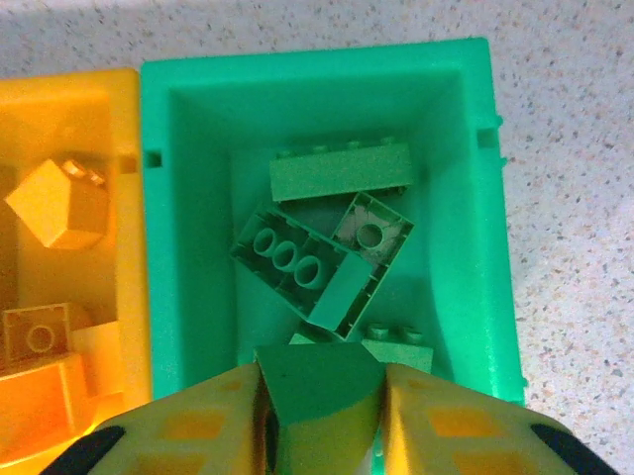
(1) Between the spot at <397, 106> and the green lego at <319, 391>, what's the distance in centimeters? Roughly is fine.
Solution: 12 cm.
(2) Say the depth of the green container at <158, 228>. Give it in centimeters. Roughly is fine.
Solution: 13 cm.
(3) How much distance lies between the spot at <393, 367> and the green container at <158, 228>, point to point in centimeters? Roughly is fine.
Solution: 9 cm.
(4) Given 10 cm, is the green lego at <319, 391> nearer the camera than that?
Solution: Yes.
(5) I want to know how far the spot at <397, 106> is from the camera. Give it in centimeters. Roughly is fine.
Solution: 15 cm.
